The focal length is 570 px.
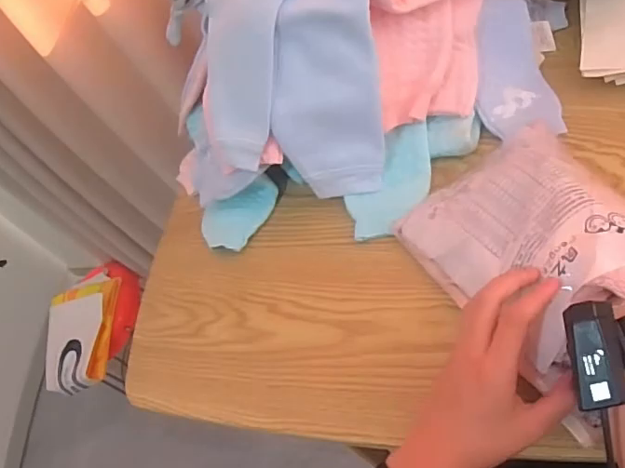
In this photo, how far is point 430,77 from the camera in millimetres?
572

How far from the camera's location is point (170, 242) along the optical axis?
73.7cm

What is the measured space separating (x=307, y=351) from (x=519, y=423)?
0.25 metres

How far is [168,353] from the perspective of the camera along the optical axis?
0.65 meters

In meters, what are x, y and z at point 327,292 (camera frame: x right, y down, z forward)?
(0.014, 0.058, 0.579)

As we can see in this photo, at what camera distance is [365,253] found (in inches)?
22.71

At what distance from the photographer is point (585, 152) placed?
20.56 inches

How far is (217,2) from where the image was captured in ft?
1.91

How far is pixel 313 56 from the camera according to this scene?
1.754ft

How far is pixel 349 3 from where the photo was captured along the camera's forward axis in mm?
505

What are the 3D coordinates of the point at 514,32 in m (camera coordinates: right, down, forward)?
(0.213, -0.230, 0.582)

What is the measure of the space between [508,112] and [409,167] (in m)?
0.12

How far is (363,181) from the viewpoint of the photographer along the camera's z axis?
60.6 centimetres

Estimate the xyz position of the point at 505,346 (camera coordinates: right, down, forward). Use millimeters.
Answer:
(127, 75, 358)
